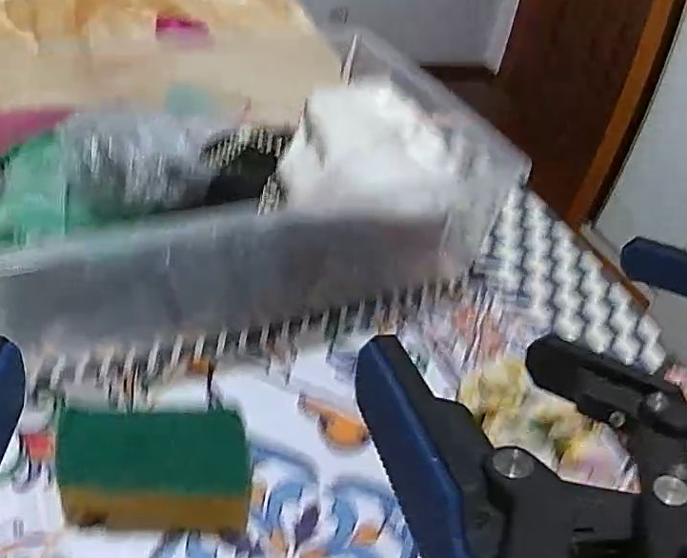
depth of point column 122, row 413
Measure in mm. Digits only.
182
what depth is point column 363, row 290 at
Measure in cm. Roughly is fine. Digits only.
28
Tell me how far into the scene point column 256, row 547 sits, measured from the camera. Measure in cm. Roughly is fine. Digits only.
19
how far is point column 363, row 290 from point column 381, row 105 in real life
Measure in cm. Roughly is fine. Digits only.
9
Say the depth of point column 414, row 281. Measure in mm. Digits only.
299
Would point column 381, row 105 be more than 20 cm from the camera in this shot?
yes
